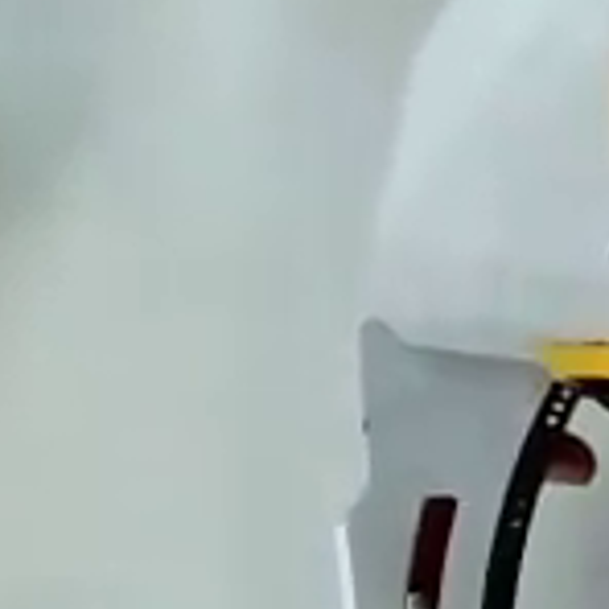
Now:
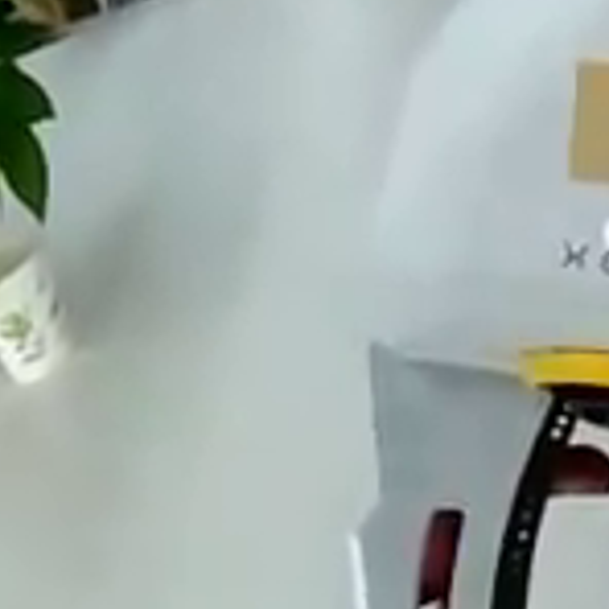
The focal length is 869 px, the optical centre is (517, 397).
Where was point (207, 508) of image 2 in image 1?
out of view
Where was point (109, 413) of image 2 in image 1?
out of view
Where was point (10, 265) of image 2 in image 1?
out of view
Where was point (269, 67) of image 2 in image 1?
[118, 5]
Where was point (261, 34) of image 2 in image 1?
out of view
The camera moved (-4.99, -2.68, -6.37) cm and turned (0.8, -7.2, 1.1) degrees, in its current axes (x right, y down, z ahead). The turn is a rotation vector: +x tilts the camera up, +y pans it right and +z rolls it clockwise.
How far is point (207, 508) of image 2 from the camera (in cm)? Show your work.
Match in image 1: out of view, so can't triangulate
Estimated depth ≈ 41.2 cm
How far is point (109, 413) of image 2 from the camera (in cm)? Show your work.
Match in image 1: out of view, so can't triangulate
Estimated depth ≈ 47.9 cm
